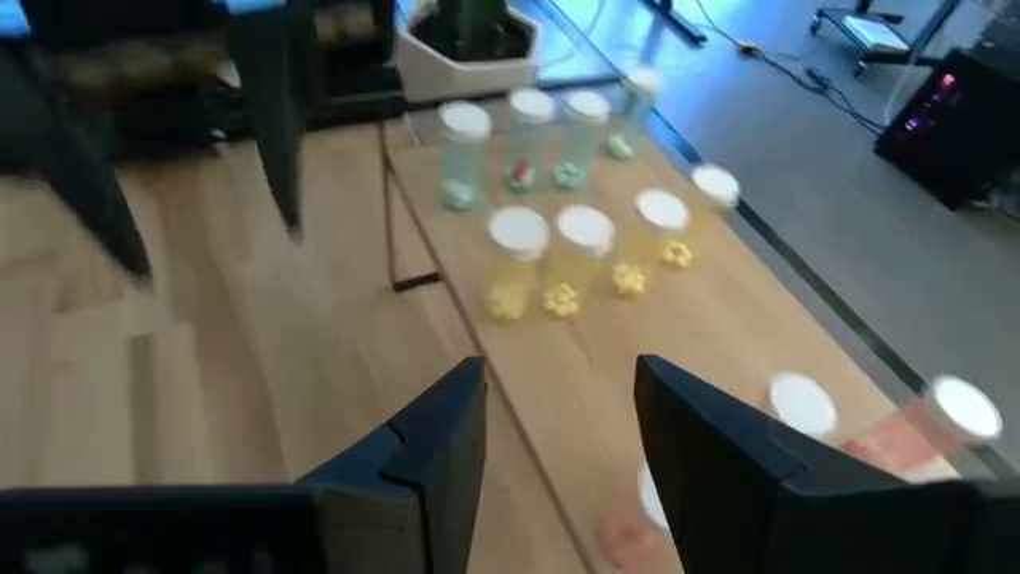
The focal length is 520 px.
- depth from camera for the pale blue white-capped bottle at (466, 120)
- 11.0 in.
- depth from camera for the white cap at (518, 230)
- 9.2 in.
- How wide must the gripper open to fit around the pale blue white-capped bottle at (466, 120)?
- 1.0 in.
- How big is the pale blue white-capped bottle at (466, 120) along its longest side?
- 2.5 in.
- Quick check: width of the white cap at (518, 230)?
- 1.0 in.
